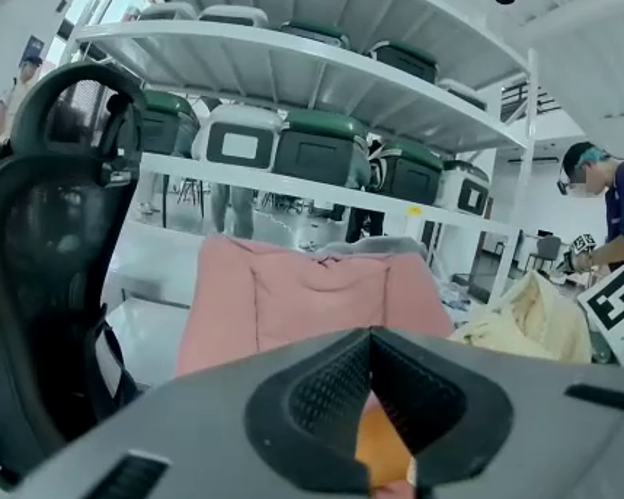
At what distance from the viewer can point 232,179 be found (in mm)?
569

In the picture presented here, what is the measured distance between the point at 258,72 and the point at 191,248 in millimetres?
805

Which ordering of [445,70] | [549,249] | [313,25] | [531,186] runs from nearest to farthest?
1. [313,25]
2. [445,70]
3. [549,249]
4. [531,186]

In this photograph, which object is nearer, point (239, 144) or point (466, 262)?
point (239, 144)

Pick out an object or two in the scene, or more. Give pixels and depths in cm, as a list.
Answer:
- armchair (288, 297): 52.4 cm

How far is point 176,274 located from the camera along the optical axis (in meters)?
0.725

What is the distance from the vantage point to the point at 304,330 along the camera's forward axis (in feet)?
1.742

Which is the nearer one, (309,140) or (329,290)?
(329,290)

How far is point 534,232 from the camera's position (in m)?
2.820

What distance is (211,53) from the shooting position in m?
0.599

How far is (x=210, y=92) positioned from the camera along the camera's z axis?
0.959 metres

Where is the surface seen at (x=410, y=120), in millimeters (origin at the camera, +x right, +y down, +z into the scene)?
(437, -593, 821)

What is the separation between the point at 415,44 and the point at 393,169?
2.372 ft

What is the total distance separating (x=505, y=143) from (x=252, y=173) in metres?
1.060

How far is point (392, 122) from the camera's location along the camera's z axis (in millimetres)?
932

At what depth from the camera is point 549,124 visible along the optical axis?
5.632 feet

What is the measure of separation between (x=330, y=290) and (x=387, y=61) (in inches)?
31.12

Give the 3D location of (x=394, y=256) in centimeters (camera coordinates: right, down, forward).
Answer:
(25.6, 2.7, 65.4)
